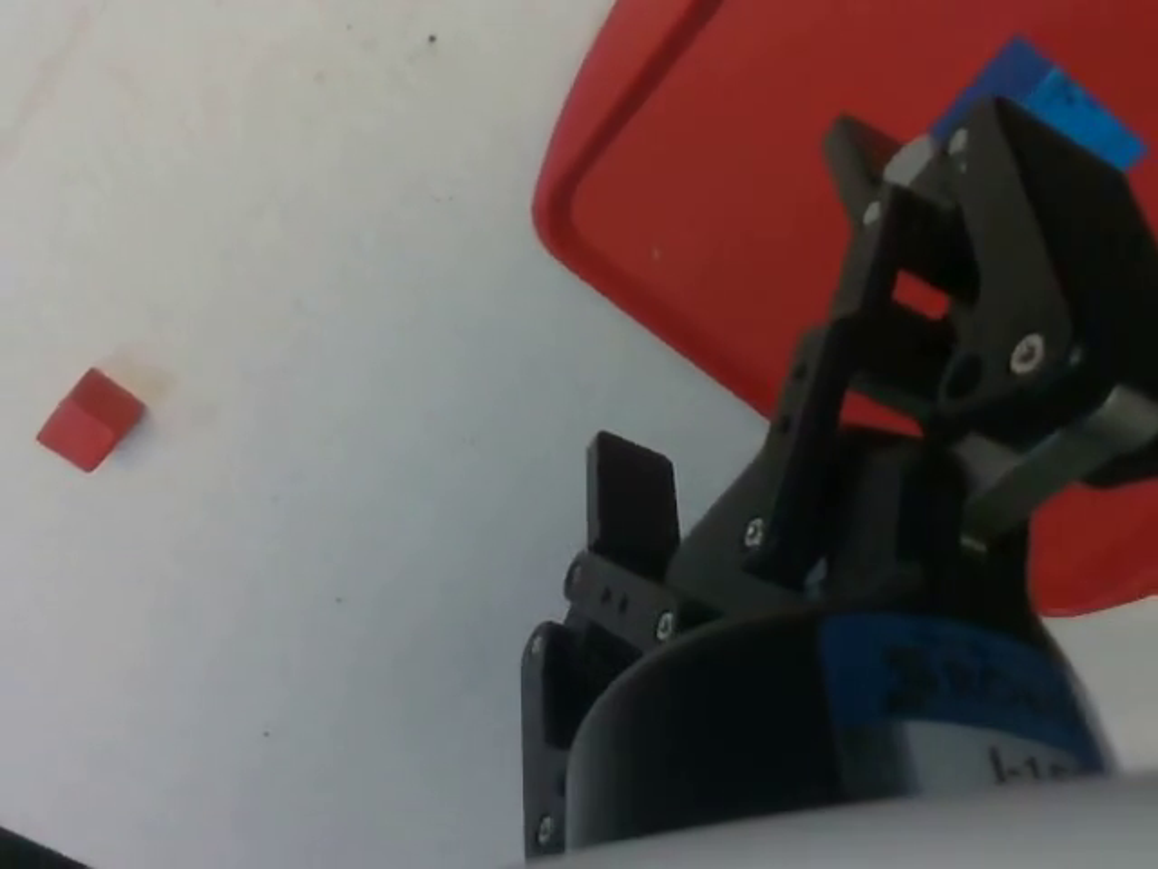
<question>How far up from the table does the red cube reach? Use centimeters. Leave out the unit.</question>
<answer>2.9</answer>
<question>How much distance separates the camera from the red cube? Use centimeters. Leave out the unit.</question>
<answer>49.2</answer>
